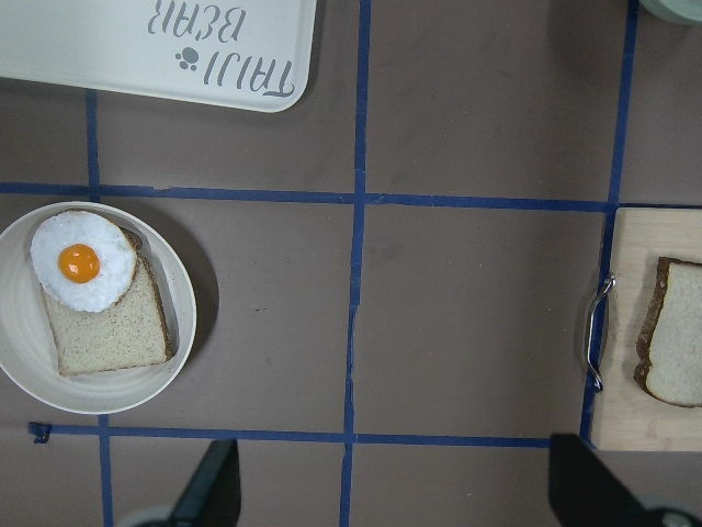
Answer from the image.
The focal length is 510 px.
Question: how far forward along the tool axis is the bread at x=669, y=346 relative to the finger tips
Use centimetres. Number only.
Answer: 31.1

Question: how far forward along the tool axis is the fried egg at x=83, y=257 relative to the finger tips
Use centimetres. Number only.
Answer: 29.4

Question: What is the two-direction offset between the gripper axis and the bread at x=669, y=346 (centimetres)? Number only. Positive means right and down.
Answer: +28.2, +5.4

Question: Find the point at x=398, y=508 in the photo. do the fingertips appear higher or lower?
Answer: higher

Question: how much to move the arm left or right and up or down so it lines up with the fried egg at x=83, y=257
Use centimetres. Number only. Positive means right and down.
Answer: -25.1, -3.1

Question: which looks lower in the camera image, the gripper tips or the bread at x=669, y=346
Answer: the gripper tips

